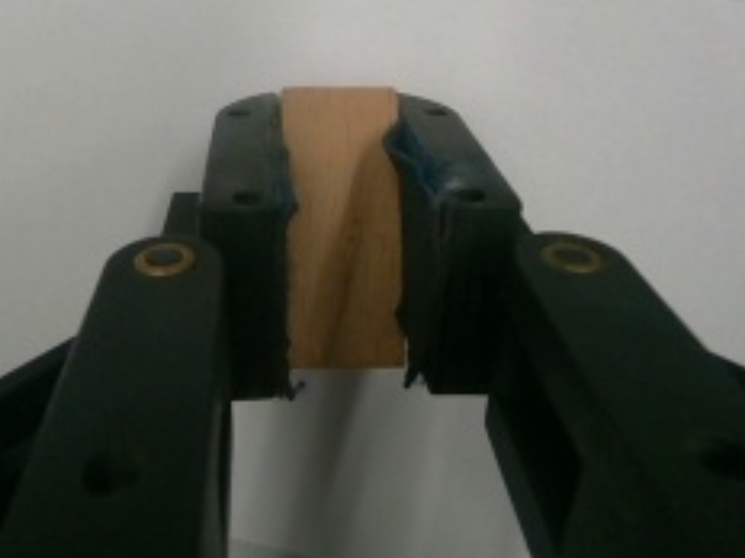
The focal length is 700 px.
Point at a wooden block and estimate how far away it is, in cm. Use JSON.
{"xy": [341, 229], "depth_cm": 9.8}
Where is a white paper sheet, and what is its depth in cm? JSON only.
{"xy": [14, 59], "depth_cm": 11.1}
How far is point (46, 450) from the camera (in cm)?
5.3
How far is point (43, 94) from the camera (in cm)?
11.1
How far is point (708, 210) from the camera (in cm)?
11.3
